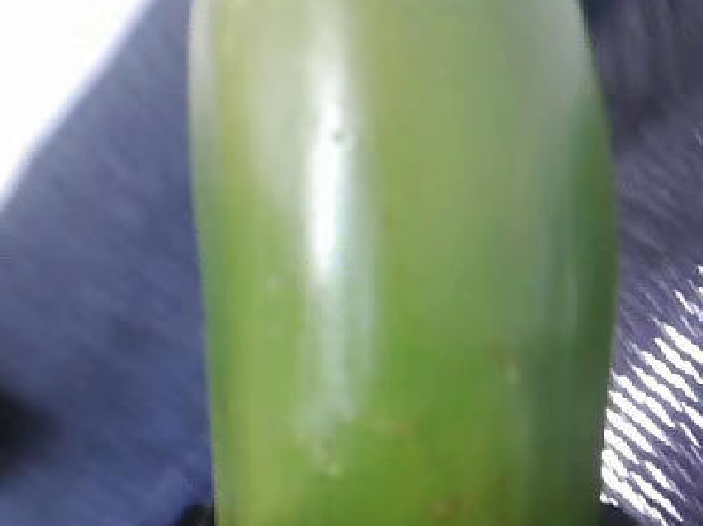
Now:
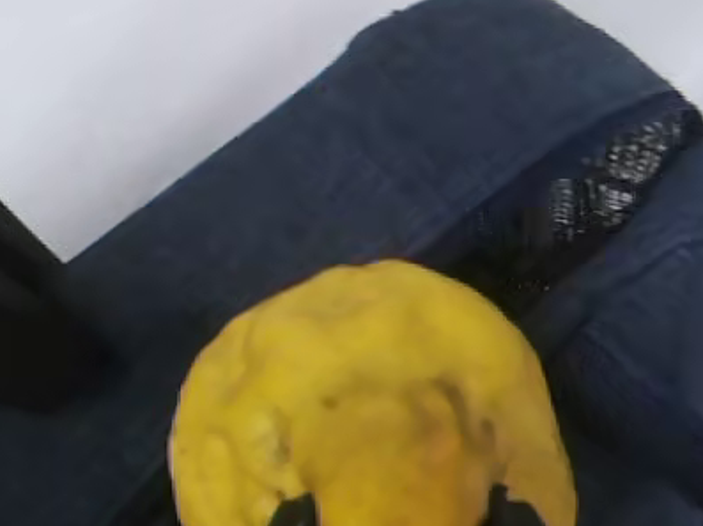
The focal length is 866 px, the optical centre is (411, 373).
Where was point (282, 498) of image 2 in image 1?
moved
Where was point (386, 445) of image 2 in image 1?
moved
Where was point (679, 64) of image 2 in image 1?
out of view
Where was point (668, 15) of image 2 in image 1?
out of view
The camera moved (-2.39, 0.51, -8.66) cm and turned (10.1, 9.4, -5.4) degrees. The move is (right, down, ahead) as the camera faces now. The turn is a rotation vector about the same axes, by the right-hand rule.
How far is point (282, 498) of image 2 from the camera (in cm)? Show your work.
Same point in image 1: it moved, so can't triangulate
Estimated depth ≈ 11.6 cm
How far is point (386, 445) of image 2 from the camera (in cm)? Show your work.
Same point in image 1: it moved, so can't triangulate
Estimated depth ≈ 10.9 cm
